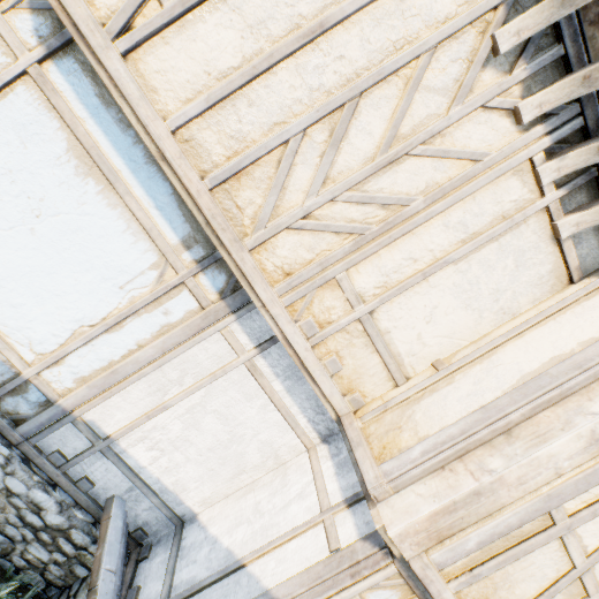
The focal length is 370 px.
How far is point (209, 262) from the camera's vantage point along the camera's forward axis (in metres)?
3.42

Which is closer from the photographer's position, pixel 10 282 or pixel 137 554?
pixel 10 282

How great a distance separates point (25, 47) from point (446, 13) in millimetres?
3107

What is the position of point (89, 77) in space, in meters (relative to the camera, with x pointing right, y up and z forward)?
(-1.67, 1.75, 2.93)

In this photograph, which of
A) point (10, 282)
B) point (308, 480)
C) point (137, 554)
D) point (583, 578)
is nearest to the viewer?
point (583, 578)

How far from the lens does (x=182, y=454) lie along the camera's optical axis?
4022mm

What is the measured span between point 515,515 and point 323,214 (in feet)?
8.07

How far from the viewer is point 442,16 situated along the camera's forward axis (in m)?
2.60

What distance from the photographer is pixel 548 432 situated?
7.83ft

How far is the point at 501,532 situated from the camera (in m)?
2.44

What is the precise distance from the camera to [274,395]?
3.92 meters

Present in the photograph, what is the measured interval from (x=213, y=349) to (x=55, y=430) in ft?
5.94

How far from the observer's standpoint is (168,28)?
2.42m

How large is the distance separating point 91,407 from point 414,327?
10.7 feet

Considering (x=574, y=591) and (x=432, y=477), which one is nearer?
(x=432, y=477)

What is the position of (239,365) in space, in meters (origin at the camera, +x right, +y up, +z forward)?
(-0.62, -0.68, 3.76)

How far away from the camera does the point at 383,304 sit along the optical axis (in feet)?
10.4

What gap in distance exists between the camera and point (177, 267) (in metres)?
3.41

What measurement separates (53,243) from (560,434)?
416 centimetres

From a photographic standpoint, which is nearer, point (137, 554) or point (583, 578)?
point (583, 578)

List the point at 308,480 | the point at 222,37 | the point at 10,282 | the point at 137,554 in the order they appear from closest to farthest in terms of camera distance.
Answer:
the point at 222,37, the point at 10,282, the point at 308,480, the point at 137,554

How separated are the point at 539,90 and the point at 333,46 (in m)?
1.58

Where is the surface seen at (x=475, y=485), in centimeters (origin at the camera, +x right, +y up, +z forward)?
(112, -119, 235)
